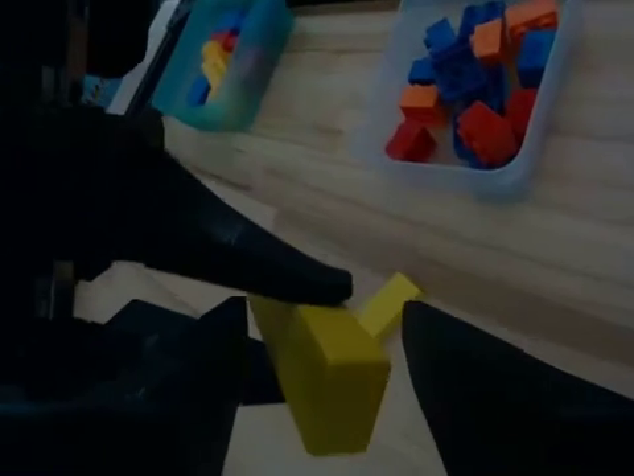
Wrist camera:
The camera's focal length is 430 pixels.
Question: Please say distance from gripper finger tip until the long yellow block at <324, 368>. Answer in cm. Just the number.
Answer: 1.9

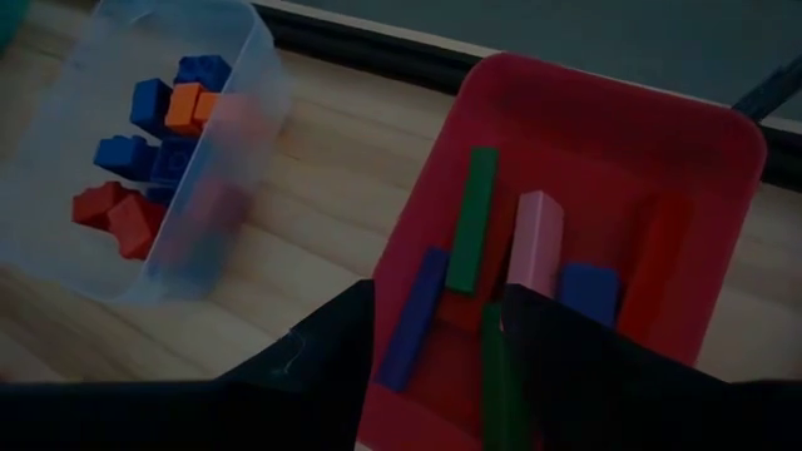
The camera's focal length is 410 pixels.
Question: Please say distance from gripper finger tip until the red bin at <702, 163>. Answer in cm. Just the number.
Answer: 15.8

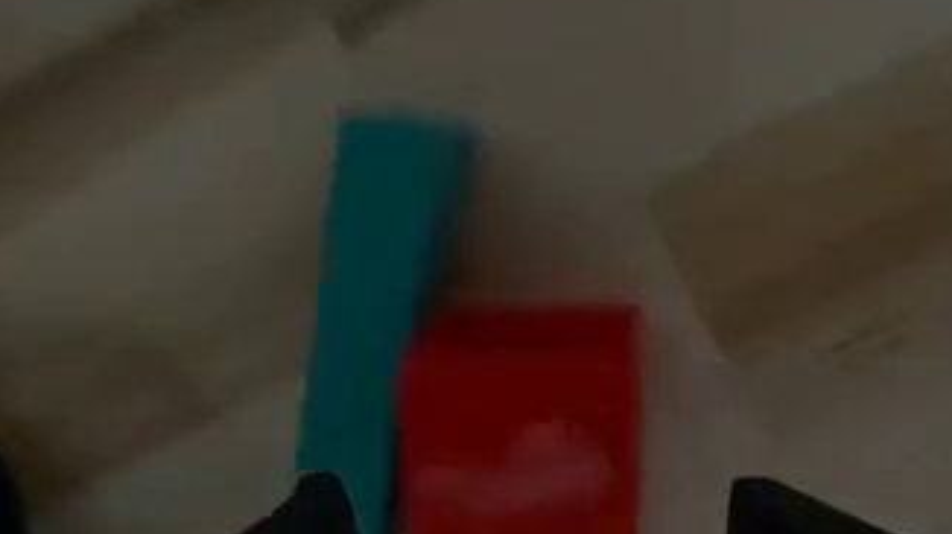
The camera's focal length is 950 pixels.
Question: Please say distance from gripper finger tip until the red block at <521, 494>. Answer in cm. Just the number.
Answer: 1.8

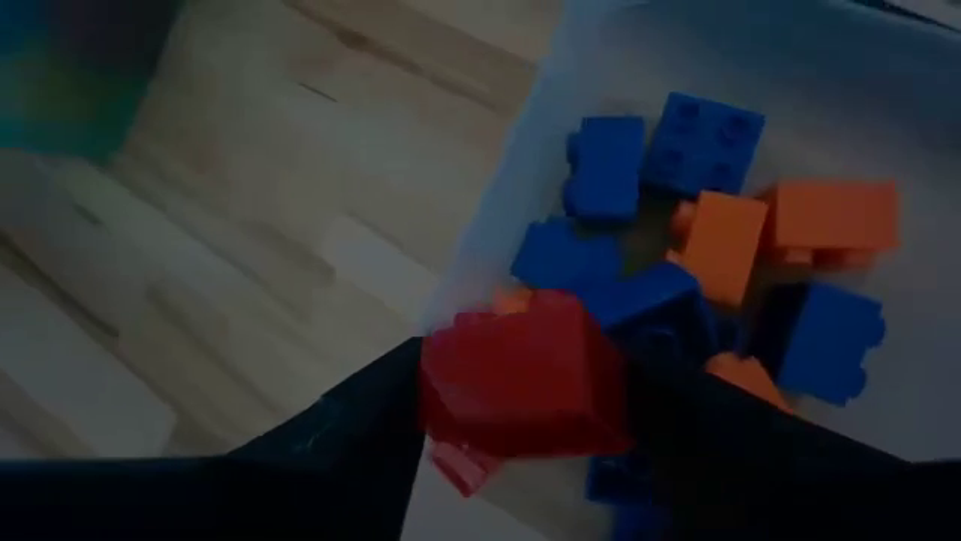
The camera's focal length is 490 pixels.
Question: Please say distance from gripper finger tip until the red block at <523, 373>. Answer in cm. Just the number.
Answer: 2.5

